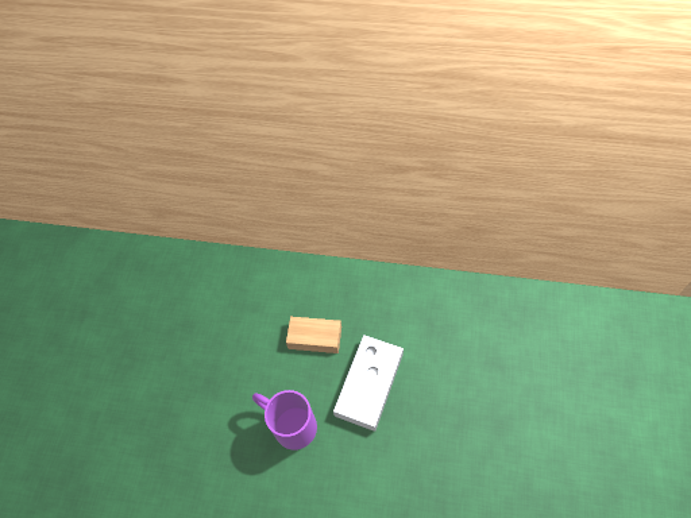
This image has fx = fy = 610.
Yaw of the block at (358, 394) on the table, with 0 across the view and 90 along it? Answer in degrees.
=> 69°.
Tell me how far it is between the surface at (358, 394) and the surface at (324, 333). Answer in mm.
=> 113mm.
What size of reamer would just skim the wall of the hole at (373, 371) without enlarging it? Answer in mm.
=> 17mm.
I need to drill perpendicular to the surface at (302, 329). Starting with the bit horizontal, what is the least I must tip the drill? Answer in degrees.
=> 90°.
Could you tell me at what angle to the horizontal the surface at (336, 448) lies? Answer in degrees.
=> 0°.
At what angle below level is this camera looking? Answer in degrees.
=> 60°.
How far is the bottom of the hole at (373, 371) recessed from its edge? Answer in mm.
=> 8mm.
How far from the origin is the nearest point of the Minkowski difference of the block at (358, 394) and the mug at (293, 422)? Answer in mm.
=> 29mm.
